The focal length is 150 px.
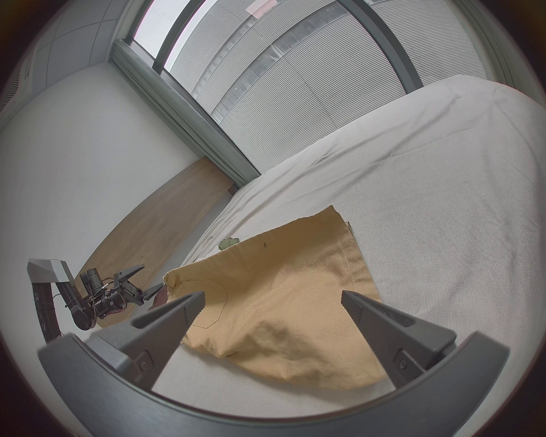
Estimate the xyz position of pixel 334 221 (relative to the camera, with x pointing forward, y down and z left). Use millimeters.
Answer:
(224, 4, -98)

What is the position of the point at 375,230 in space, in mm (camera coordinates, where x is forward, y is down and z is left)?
(186, 16, -147)

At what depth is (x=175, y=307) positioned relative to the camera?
0.204ft

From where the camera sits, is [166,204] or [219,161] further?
[219,161]

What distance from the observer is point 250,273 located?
26.2 cm

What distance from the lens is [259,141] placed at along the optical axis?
1146 mm

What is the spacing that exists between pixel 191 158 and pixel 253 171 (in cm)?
61.9

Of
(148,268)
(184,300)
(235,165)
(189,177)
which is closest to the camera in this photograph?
(184,300)

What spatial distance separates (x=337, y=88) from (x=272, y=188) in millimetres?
811

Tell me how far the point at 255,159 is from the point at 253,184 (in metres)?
0.315

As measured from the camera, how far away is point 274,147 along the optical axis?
113.5 centimetres

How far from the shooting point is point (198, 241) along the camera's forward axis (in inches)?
35.47

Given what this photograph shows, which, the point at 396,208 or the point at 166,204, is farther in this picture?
the point at 166,204

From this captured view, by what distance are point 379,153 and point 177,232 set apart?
113.2cm

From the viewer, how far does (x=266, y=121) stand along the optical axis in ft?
3.329

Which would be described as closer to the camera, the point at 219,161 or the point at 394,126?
the point at 394,126

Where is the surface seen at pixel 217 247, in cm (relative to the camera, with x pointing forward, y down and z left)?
(51.8, 10.4, 20.0)

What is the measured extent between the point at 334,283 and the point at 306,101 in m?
1.115

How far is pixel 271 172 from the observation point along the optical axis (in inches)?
39.29

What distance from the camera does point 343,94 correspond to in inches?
28.33

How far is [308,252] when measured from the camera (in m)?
0.230

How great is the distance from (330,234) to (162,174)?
4.257 ft

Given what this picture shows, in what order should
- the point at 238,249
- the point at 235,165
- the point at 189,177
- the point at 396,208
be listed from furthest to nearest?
the point at 235,165 → the point at 189,177 → the point at 238,249 → the point at 396,208
